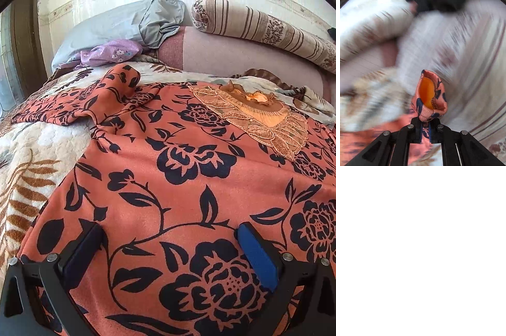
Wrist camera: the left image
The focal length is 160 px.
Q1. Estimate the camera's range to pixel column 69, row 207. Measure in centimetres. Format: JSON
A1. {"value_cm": 10.6}

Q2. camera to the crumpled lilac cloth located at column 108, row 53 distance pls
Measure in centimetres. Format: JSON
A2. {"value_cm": 39.6}

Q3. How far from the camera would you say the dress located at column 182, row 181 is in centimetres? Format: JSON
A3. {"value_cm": 12.6}

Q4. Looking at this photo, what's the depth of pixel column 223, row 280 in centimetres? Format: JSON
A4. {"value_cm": 7.5}

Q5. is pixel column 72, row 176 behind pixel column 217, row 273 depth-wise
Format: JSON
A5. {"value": true}

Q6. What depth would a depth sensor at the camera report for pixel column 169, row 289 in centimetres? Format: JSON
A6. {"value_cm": 7.3}

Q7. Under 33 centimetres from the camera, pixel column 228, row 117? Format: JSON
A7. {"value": true}

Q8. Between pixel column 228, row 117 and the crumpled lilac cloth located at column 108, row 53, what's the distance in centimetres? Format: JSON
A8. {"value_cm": 45.5}

